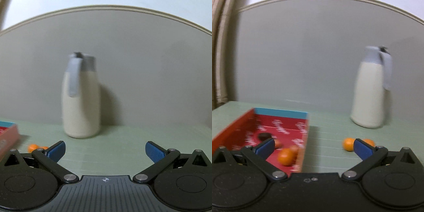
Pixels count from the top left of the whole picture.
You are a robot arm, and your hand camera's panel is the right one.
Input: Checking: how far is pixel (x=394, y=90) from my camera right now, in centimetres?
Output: 49.1 cm
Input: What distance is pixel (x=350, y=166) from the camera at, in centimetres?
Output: 21.8 cm
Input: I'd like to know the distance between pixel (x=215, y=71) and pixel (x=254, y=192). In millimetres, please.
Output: 684 mm
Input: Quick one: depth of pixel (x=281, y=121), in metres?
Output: 0.334 m
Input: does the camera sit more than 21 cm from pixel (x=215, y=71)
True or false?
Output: True
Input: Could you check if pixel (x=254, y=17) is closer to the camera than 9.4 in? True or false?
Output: False
